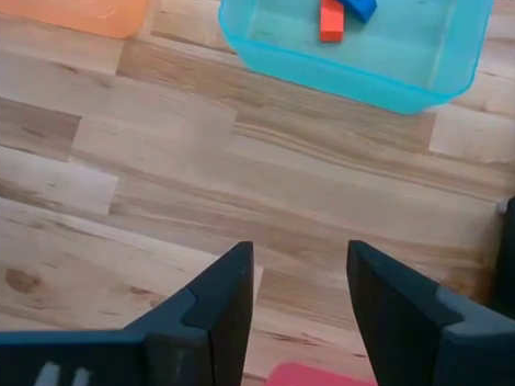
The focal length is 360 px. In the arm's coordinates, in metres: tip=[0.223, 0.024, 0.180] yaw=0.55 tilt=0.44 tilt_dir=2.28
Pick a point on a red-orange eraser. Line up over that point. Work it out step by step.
Red-orange eraser: pixel (331, 16)
Spot straight below the gripper: (301, 233)
Error right in the picture ~ 0.027 m
Error up in the picture ~ 0.189 m
Picture right, in the arm's axes = (cos(yaw), sin(yaw)) = (cos(0.55), sin(0.55)) = (0.853, 0.523)
Picture up, in the arm's axes = (-sin(yaw), cos(yaw)) = (-0.523, 0.853)
Move = error right * picture right + error up * picture up = 0.027 * (0.853, 0.523) + 0.189 * (-0.523, 0.853) = (-0.076, 0.175) m
Target = tip + move = (0.223, 0.024) + (-0.076, 0.175) = (0.147, 0.199) m
Distance to move = sqrt((-0.076)**2 + 0.175**2) = 0.191 m
Already lined up (within 0.02 m)? 0.191 >= 0.02, so no
